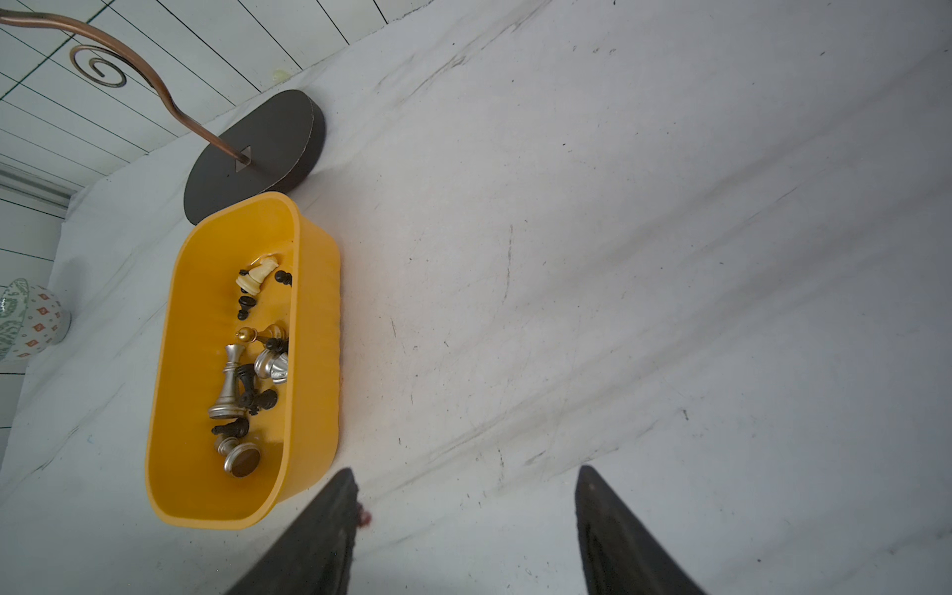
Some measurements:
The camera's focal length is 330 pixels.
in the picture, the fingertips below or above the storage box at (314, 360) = below
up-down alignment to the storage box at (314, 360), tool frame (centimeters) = down: 7
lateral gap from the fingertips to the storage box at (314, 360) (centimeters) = left: 12
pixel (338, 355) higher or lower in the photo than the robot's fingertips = higher
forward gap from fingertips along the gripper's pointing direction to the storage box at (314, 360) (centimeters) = 15
